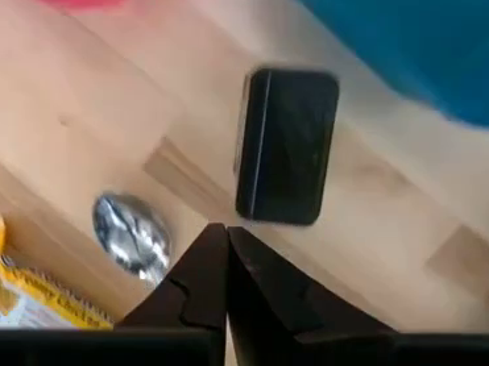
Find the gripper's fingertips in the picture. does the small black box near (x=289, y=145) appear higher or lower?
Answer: Higher
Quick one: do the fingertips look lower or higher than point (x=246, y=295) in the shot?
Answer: Higher
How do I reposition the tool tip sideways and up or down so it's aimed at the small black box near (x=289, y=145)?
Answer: Right: 26 mm; up: 10 mm
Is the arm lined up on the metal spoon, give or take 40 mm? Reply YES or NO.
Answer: NO
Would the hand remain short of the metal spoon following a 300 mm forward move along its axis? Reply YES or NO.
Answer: NO
